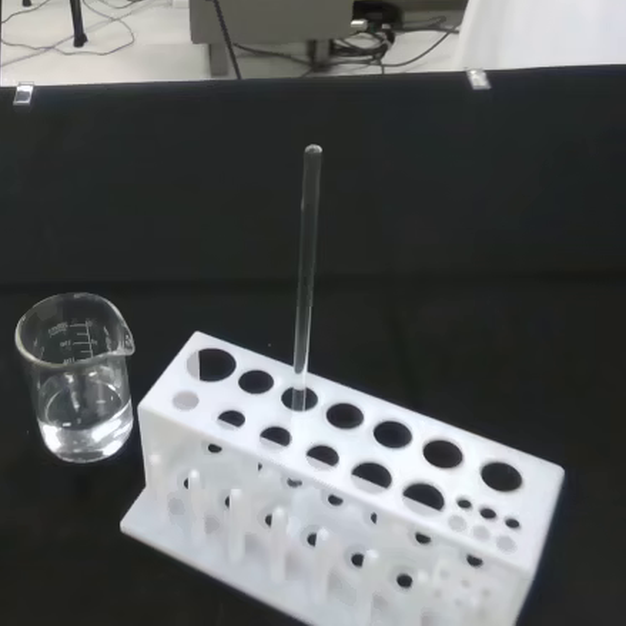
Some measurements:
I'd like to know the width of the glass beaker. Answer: Around 2.4 in
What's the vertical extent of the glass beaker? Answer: Around 3.9 in
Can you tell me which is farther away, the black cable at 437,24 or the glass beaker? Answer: The black cable
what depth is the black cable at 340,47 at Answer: Around 105.8 in
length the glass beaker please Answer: Around 4.5 in
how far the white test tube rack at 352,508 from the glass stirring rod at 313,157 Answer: Around 7.5 in
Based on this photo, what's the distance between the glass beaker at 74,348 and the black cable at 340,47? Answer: Around 89.8 in
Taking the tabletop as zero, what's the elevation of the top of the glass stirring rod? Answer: Around 9.6 in
